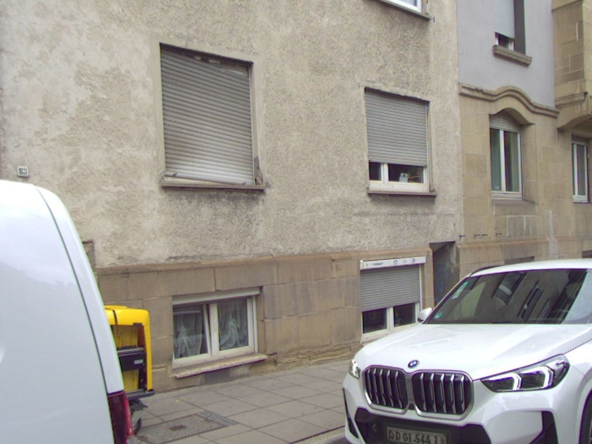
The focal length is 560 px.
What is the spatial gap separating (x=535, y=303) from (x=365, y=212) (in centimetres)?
382

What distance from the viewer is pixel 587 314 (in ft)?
16.5

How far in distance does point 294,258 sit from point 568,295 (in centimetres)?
349

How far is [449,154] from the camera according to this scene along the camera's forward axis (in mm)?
11161

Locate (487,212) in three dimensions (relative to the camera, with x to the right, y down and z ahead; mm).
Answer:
(3973, -176, 12053)

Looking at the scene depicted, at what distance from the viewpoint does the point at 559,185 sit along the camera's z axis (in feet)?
47.4

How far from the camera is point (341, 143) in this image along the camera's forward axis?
9054 mm

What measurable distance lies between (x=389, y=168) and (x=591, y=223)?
8.36 meters

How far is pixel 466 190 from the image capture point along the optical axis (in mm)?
11515

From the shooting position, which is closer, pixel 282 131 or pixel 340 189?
pixel 282 131

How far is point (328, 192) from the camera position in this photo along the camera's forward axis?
347 inches

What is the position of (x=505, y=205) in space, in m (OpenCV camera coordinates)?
(4.50, -0.33, 12.51)

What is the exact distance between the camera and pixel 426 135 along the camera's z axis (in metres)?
10.8

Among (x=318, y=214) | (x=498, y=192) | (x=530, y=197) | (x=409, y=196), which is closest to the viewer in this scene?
(x=318, y=214)

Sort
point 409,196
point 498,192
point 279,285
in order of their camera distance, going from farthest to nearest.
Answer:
point 498,192, point 409,196, point 279,285

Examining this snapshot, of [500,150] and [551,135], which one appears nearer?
[500,150]

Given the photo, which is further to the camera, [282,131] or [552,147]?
[552,147]

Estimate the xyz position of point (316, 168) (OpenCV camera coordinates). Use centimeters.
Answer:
(31, -77, 865)

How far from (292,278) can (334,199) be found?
153cm

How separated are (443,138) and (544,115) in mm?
4428

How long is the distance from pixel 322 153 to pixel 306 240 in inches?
52.8

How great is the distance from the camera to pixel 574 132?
49.9 ft

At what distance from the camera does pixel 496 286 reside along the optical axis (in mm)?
6105
